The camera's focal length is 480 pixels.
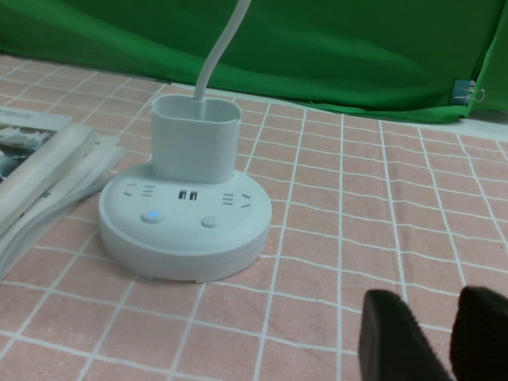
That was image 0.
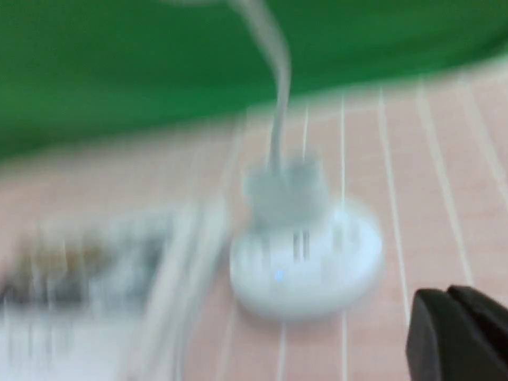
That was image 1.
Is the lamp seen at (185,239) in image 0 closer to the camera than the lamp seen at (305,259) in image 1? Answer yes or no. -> yes
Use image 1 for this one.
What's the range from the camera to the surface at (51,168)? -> around 0.727 m
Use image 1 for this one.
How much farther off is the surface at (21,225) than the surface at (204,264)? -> around 0.157 m
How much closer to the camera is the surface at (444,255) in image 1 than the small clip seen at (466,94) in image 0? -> 0.229 m
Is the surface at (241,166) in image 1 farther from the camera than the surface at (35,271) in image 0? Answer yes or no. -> yes
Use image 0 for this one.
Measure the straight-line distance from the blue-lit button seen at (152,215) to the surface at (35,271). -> around 0.085 m
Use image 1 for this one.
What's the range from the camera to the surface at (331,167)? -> around 0.532 m
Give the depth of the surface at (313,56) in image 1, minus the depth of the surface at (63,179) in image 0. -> 0.198 m
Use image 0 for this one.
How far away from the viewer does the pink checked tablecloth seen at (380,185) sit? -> around 0.476 m
